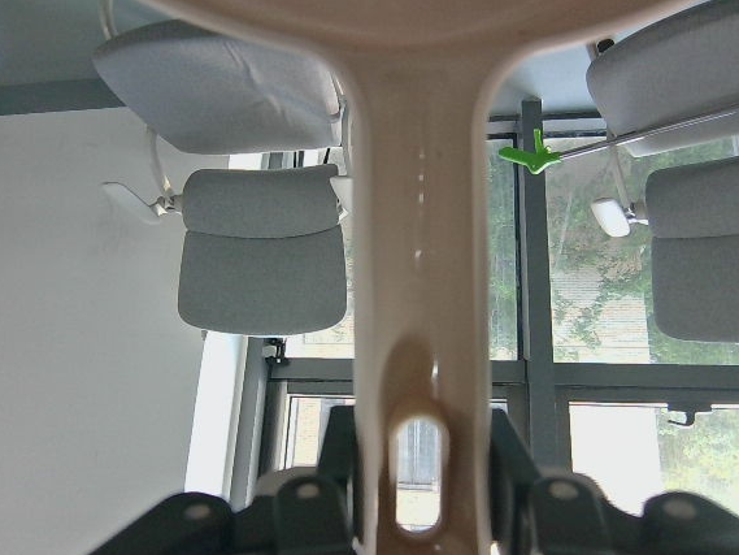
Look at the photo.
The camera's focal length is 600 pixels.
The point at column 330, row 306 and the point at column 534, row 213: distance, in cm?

The estimated distance from the point at column 534, row 213 to the point at column 330, row 306 is 83.0 cm.

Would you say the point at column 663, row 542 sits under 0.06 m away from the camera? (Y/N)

N

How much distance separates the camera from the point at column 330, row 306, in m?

The point at column 330, row 306 sits 1.336 m from the camera.

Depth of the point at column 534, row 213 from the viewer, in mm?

The point at column 534, row 213 appears at a camera distance of 1853 mm.

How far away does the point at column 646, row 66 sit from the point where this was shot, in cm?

The camera is separated from the point at column 646, row 66 by 111.2 cm.

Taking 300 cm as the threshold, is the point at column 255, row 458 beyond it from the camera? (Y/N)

N

